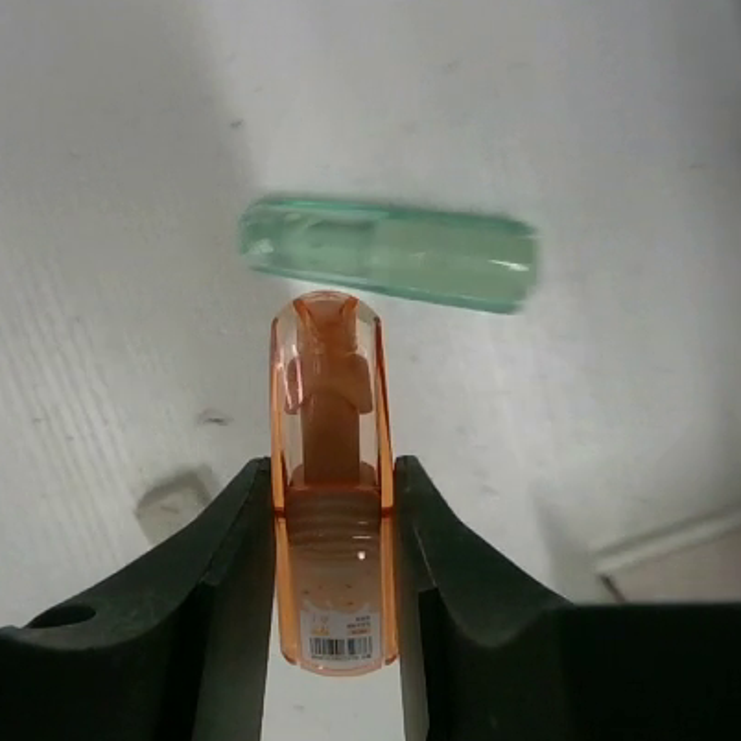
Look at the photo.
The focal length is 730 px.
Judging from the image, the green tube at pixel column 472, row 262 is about 8.7 cm long.
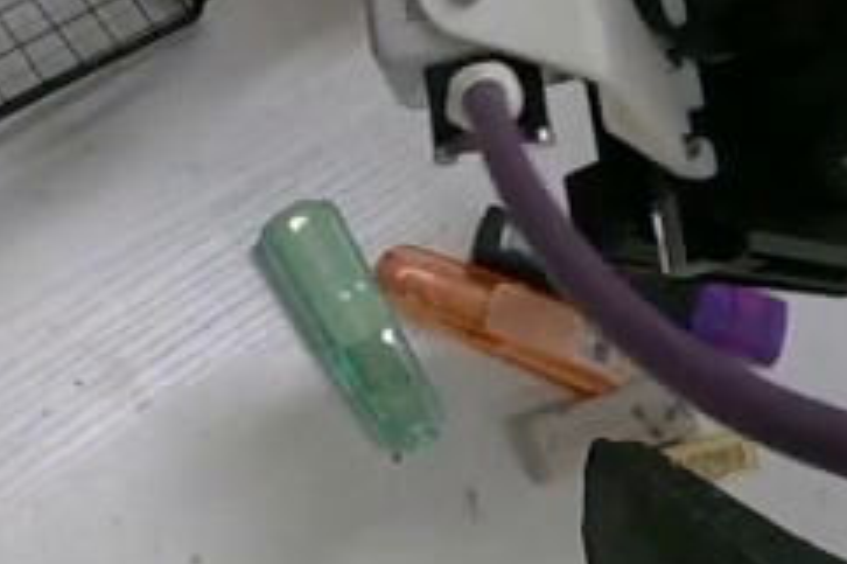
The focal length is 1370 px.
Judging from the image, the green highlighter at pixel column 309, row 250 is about 8.3 cm long.
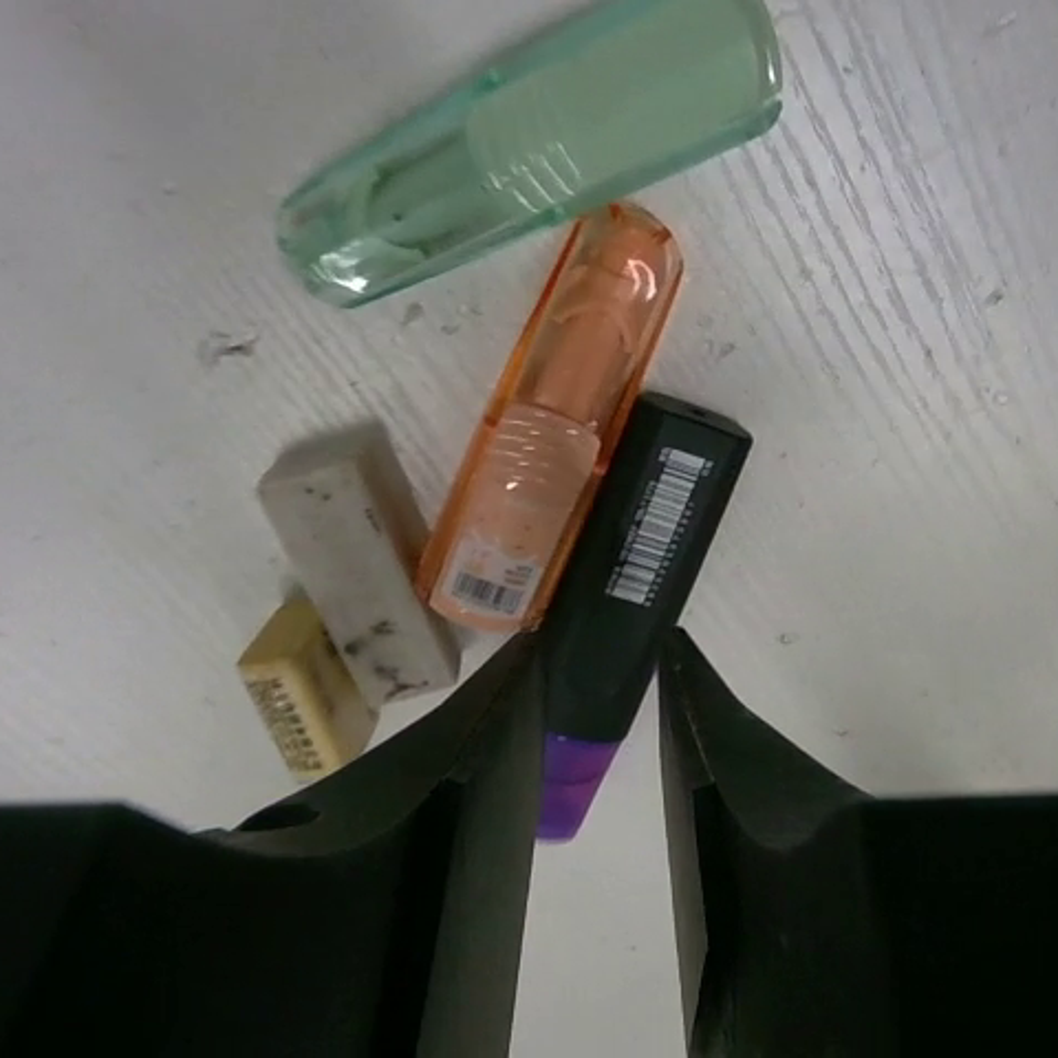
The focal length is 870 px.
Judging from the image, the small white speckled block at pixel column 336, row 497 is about 5.6 cm long.
